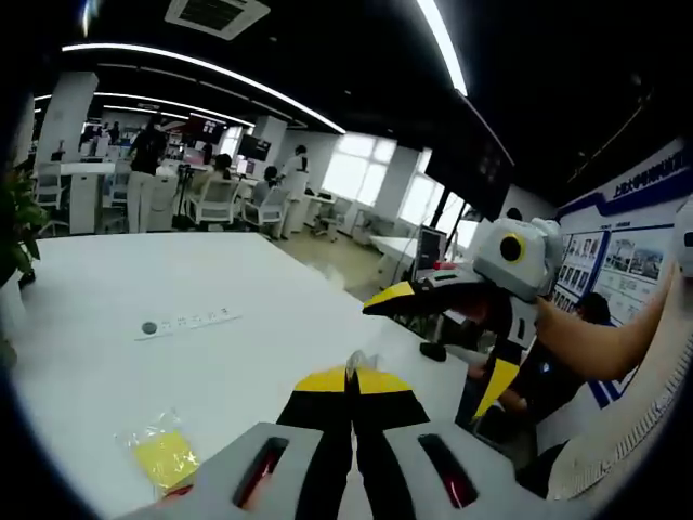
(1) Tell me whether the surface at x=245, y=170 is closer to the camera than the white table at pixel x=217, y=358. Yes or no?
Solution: No
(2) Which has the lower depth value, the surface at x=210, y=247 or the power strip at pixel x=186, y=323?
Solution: The power strip at pixel x=186, y=323
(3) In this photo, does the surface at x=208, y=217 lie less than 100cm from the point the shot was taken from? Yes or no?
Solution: No
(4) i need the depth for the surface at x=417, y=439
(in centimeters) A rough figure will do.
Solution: 5cm
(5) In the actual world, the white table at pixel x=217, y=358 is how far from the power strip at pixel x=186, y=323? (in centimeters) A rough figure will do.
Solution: 13cm
